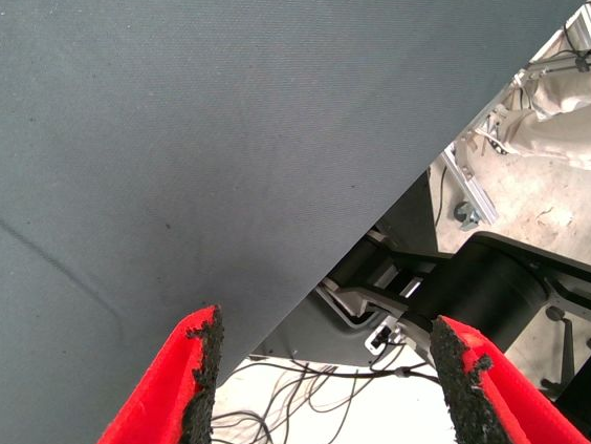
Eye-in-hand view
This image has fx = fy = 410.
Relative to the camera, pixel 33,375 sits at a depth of 19.1 cm.
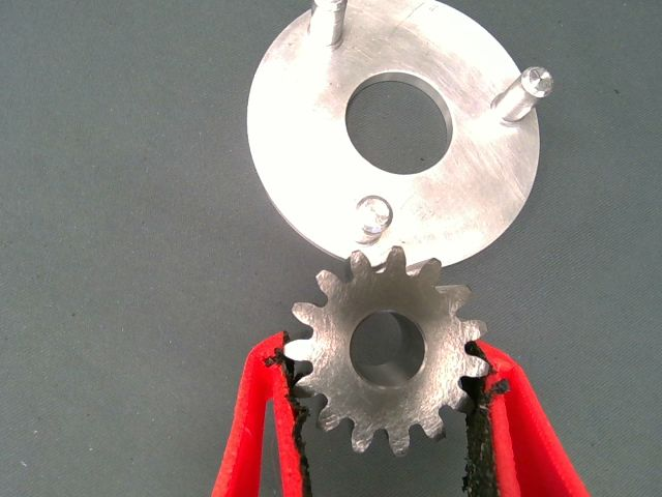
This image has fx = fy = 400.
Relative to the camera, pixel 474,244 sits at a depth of 17.5 cm.
